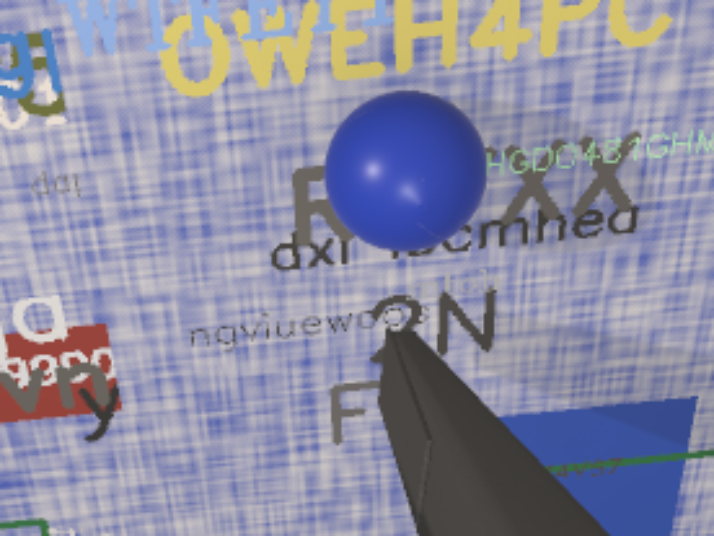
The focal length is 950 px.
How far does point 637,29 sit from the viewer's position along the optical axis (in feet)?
0.71

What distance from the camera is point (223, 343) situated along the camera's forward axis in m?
0.24

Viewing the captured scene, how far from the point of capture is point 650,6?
21.5cm

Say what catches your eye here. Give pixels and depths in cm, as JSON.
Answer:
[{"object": "ball", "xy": [404, 172], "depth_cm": 18.8}]

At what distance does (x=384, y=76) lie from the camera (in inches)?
8.32
